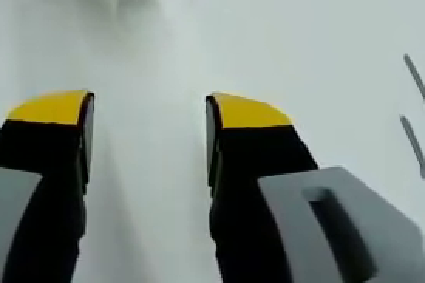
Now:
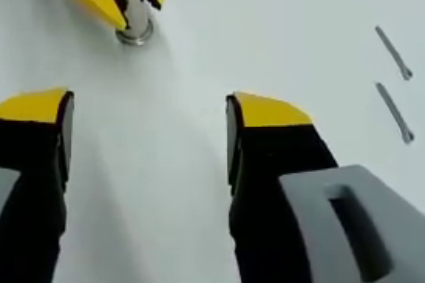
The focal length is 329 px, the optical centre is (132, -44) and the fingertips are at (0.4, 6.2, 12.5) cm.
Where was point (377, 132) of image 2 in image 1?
[395, 165]
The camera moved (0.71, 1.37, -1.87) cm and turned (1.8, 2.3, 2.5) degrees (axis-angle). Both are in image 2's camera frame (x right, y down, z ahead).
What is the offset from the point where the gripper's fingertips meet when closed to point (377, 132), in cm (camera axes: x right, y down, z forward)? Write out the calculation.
In image 1: (395, 165)
Lens distortion: too large to triangulate
Depth ≈ 14.5 cm
Right of the camera ≈ 15.9 cm
Down from the camera ≈ 11.4 cm
Offset = (right, down, depth) − fingertips = (15.9, 11.4, 14.5) − (0.4, 6.2, 12.5) = (15.5, 5.2, 2.0) cm
Between the fingers? no
